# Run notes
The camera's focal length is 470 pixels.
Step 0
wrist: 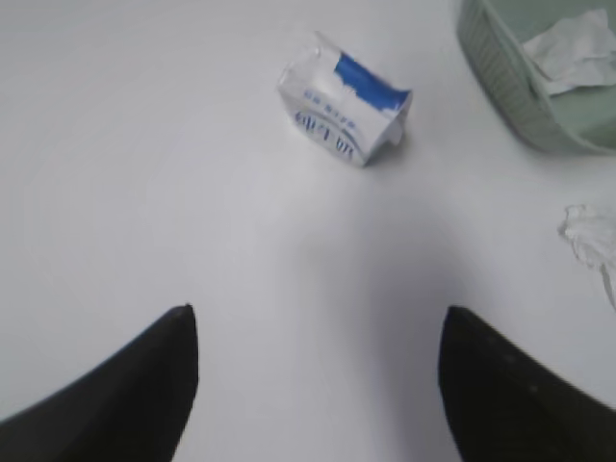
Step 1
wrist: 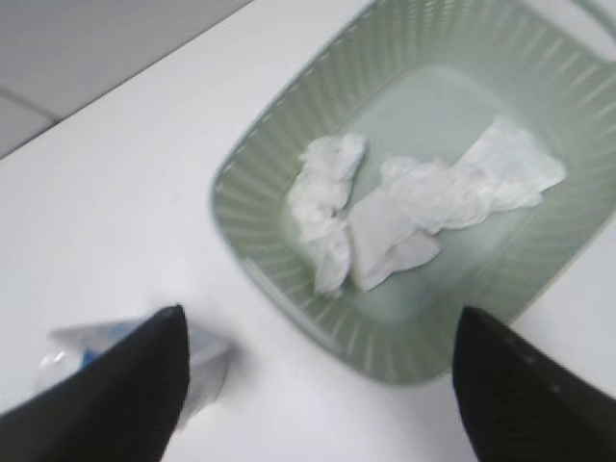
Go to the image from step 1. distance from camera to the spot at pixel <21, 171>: 0.34 m
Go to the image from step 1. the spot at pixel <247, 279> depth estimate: 0.32 m
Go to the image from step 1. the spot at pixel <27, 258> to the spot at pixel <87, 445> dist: 0.31 m
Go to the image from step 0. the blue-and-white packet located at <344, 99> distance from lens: 0.25 m
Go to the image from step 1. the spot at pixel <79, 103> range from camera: 0.34 m
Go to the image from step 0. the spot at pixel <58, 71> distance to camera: 0.36 m
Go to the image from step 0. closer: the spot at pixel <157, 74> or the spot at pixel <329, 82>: the spot at pixel <329, 82>
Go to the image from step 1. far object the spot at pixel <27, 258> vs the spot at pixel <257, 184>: the spot at pixel <27, 258>
